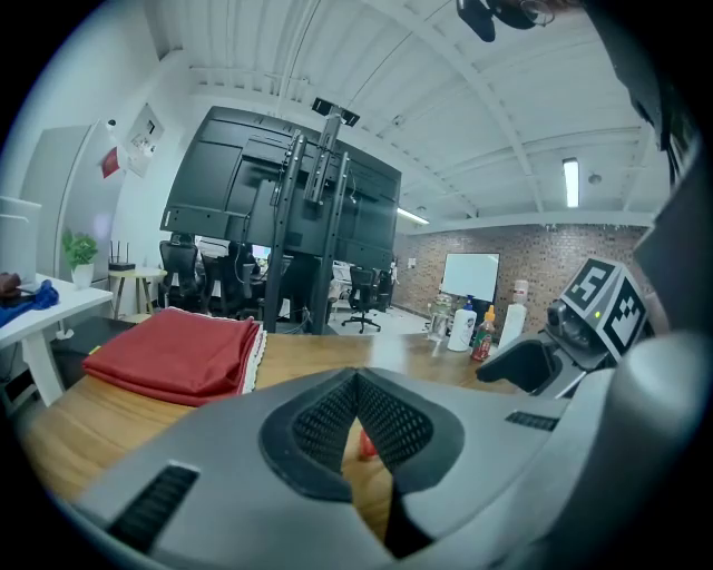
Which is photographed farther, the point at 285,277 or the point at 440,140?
the point at 440,140

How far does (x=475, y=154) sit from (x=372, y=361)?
312.0cm

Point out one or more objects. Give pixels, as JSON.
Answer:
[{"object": "red cap", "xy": [367, 445]}]

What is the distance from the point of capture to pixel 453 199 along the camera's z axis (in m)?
3.059

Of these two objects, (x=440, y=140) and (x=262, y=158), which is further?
(x=440, y=140)

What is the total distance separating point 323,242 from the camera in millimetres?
785

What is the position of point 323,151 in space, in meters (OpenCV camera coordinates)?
(-0.153, -0.614, 0.676)

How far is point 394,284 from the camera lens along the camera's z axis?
592.7 centimetres

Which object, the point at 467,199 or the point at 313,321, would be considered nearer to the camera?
the point at 313,321

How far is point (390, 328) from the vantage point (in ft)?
10.585

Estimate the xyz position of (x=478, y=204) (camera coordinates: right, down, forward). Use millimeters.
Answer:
(2913, -1838, 3290)

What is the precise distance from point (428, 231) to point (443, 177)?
7.488 feet

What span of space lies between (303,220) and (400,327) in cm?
315.7

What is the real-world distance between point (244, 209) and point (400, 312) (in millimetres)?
4890

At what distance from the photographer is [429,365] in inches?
16.27

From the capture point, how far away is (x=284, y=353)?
370mm

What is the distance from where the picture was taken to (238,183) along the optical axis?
60.9 cm

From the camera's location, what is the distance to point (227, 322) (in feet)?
1.247
